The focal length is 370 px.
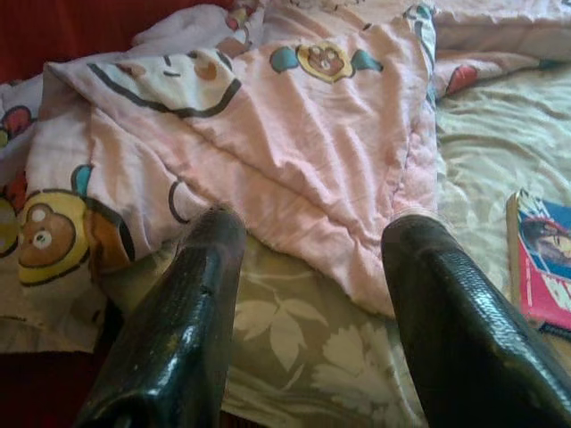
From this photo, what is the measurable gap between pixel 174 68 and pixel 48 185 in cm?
18.0

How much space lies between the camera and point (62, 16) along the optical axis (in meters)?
0.427

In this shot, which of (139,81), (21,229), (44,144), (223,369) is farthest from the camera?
(139,81)

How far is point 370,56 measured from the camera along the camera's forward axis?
47.0 cm

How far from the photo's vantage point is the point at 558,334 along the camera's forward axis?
287 millimetres

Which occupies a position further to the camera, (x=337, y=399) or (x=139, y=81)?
(x=139, y=81)

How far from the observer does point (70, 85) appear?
0.343 m

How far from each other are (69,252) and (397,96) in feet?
1.214

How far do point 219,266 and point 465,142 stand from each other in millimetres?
469

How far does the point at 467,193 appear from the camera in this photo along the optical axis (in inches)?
15.54

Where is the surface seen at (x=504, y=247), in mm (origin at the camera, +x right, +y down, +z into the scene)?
(215, 33, 345)

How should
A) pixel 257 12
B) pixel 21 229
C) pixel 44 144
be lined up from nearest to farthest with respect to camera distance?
1. pixel 21 229
2. pixel 44 144
3. pixel 257 12

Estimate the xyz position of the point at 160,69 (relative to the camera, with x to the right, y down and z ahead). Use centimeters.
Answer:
(-13.0, -15.3, 38.0)

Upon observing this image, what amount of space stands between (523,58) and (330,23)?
319 mm

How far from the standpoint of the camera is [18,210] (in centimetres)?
31.9

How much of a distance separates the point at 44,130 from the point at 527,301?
45.2 centimetres

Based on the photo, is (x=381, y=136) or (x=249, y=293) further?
(x=381, y=136)

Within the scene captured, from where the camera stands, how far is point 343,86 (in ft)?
1.429

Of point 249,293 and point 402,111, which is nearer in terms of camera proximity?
point 249,293

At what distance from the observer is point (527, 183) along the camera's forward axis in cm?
40.8

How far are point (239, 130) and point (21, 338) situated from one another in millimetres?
306

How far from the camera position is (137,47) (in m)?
0.423

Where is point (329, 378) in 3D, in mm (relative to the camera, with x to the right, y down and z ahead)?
(40, 142, 308)
